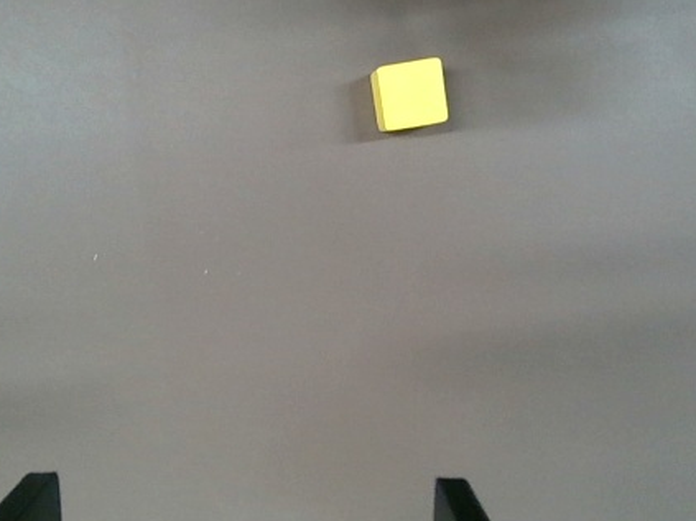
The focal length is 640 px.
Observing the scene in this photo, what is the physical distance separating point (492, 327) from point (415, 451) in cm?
13.7

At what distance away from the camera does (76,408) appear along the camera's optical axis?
0.57 metres

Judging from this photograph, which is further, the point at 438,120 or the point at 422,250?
the point at 422,250

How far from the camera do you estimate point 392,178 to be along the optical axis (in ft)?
1.83

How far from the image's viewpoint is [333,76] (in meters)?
0.54

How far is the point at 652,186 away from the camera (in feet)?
1.89

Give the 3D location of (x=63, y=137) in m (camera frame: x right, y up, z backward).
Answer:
(-0.245, 0.106, -0.529)

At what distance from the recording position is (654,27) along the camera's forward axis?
21.68 inches

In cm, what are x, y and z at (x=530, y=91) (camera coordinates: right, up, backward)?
(15.4, 14.4, -55.2)

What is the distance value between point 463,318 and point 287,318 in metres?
0.16

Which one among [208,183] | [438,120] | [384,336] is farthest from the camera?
[384,336]

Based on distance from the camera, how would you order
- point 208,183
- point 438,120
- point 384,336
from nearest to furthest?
point 438,120, point 208,183, point 384,336

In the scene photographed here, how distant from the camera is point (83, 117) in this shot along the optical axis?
527 millimetres

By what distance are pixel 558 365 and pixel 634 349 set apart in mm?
70

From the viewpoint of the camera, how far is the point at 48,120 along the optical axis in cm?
52.6

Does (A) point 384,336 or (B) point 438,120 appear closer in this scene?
(B) point 438,120

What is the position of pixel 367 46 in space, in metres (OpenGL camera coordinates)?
(0.016, 0.179, -0.536)

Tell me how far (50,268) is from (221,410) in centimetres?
20.2

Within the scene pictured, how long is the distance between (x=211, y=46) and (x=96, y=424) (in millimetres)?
359

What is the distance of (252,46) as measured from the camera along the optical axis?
0.53 m

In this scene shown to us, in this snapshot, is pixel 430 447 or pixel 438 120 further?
pixel 430 447

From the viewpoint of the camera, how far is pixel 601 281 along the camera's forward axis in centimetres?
58.7

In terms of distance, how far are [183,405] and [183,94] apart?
0.28 metres
